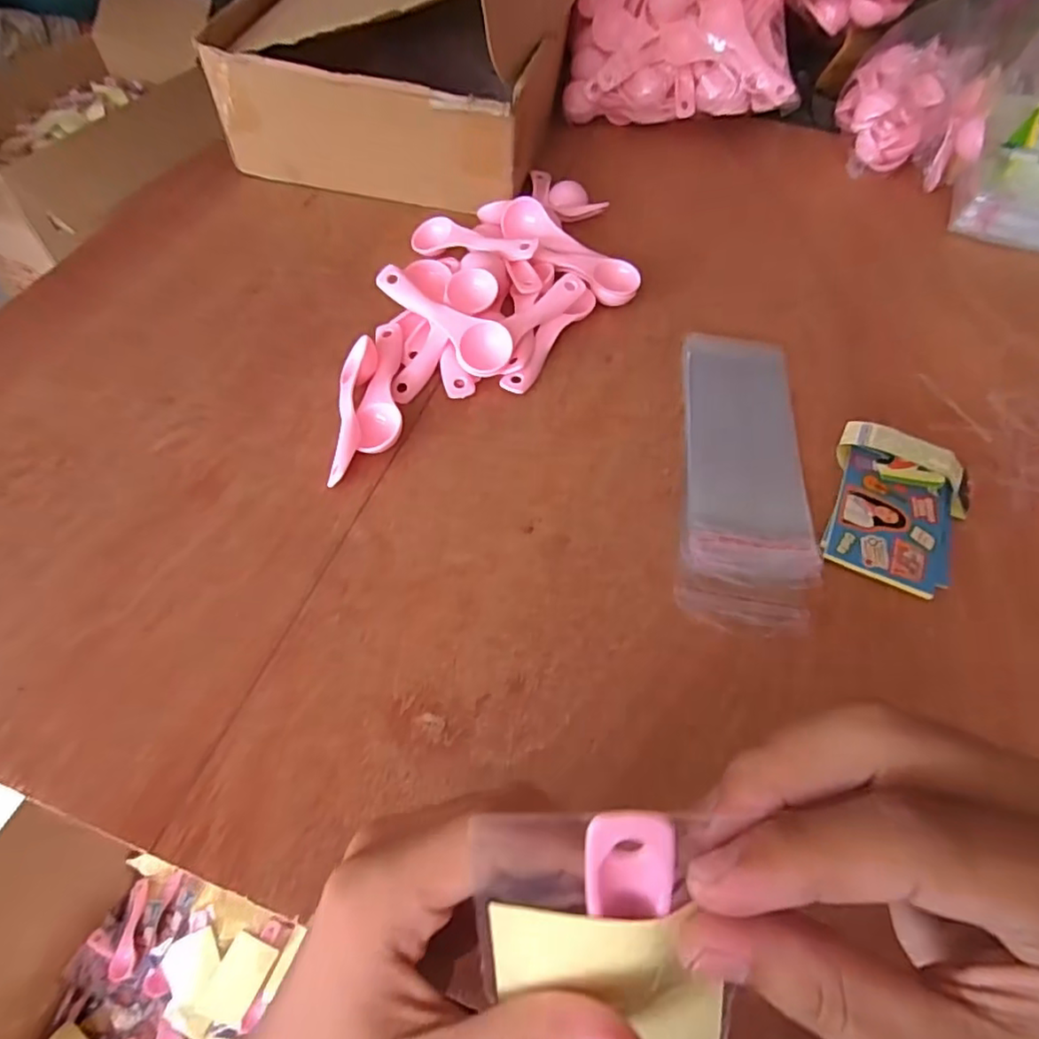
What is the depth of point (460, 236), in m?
0.449
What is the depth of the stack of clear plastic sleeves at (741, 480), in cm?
37.8
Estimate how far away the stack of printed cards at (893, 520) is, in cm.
34.7
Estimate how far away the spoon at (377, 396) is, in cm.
39.3
